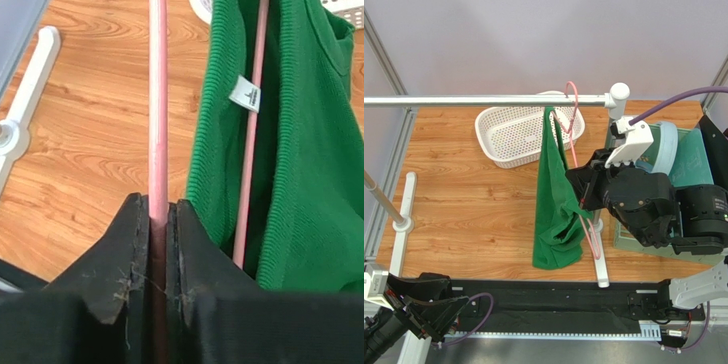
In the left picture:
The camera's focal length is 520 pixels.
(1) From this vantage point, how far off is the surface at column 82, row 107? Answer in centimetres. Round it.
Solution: The distance between the lens and the surface at column 82, row 107 is 74 centimetres.
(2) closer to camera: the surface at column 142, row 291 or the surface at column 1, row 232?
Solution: Out of the surface at column 142, row 291 and the surface at column 1, row 232, closest to the camera is the surface at column 142, row 291.
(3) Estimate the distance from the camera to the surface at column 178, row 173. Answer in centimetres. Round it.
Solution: The camera depth at the surface at column 178, row 173 is 65 centimetres.
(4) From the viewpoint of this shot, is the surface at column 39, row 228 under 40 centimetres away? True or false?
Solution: False
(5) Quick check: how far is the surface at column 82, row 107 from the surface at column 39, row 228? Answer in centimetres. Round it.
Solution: The surface at column 39, row 228 lies at a distance from the surface at column 82, row 107 of about 18 centimetres.
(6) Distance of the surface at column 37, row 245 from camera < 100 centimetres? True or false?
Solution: True
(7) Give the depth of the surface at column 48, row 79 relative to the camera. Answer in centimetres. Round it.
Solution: The surface at column 48, row 79 appears at a camera distance of 78 centimetres.
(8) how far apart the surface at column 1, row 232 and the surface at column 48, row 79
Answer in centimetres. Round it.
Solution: Measured point to point, the surface at column 1, row 232 and the surface at column 48, row 79 are 24 centimetres apart.
